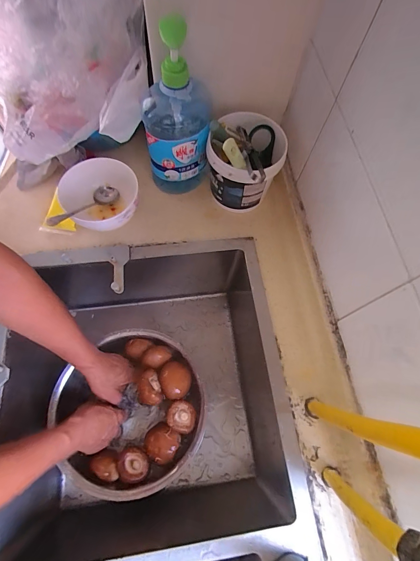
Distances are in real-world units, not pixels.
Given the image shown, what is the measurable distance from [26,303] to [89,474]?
1.025ft

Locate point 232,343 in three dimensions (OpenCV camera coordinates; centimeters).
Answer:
(5.0, 14.2, 65.7)

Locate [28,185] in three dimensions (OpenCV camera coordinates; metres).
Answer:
(-0.344, -0.181, 0.554)

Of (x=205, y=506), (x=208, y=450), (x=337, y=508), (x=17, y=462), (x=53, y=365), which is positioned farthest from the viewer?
(x=53, y=365)

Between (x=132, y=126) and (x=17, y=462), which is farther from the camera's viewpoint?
(x=132, y=126)

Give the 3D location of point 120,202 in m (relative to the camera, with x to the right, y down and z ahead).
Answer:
(-0.166, -0.145, 0.543)

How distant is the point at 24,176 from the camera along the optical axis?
552mm

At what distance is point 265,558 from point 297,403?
0.614 feet

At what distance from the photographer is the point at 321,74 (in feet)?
1.377

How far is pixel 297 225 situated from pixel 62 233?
40.7cm

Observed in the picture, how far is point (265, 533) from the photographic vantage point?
368mm

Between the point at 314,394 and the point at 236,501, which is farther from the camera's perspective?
the point at 236,501

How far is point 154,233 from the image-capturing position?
52.8 centimetres

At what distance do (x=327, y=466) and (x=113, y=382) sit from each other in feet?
1.174

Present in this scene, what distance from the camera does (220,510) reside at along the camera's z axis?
51.3 centimetres

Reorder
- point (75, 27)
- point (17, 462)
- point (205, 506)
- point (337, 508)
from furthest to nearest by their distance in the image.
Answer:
point (205, 506) → point (75, 27) → point (337, 508) → point (17, 462)

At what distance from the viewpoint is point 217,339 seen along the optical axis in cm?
66.1

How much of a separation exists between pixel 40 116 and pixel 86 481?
60.4 cm

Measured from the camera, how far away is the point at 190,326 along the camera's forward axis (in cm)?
67.5

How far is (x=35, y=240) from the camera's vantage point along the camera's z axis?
0.508 metres

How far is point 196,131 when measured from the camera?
0.444m

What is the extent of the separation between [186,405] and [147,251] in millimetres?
284

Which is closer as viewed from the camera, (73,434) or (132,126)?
(73,434)
